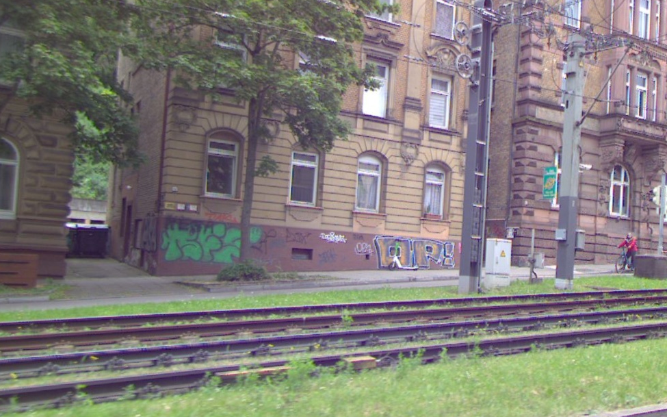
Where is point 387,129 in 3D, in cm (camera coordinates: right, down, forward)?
(214, -294, 2606)

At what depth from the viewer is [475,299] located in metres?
12.8

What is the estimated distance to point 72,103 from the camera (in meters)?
18.0

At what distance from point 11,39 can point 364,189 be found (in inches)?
515

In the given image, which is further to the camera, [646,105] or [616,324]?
[646,105]

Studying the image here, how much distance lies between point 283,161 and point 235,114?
7.38 ft

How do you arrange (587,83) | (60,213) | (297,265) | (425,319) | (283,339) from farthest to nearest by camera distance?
(587,83) > (297,265) > (60,213) > (425,319) > (283,339)

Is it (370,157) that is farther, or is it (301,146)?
(370,157)

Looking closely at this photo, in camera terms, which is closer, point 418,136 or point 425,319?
point 425,319

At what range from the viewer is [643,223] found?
32476mm

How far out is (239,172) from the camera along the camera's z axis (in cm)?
2351

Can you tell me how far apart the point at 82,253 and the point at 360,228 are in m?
13.4

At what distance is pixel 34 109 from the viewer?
717 inches

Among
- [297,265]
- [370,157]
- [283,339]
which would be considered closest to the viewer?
[283,339]

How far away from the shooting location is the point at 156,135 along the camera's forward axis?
24.1 metres

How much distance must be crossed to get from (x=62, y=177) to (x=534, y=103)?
19.3m

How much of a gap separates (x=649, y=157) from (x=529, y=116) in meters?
7.59

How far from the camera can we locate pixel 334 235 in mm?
24957

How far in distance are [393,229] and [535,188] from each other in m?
7.65

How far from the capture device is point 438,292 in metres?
14.7

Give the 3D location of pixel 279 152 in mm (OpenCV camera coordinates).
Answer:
(-1838, -1900, 24238)

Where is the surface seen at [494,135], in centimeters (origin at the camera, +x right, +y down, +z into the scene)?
(754, -329, 3090)

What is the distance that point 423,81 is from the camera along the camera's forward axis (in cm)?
2687
